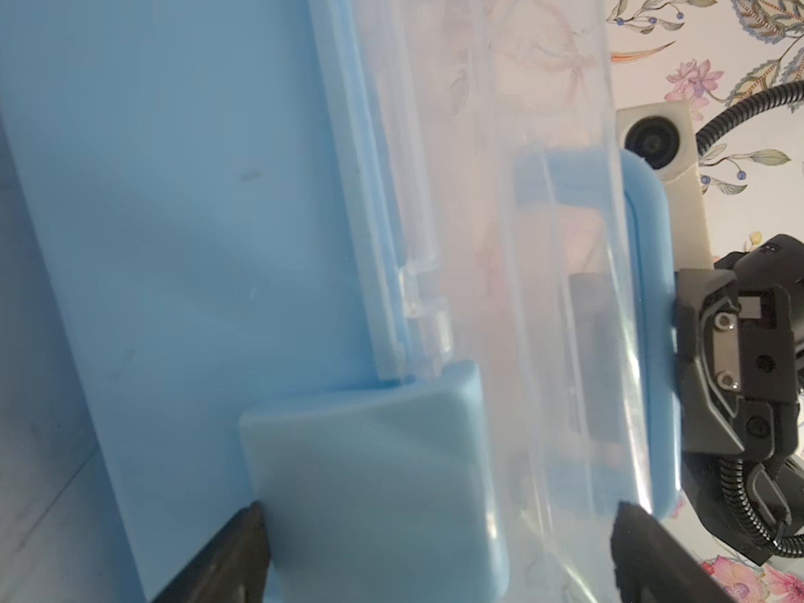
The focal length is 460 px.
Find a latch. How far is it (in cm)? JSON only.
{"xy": [368, 498], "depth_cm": 9.2}
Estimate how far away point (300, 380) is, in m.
0.096
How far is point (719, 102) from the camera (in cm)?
65.6
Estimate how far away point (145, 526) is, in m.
0.100
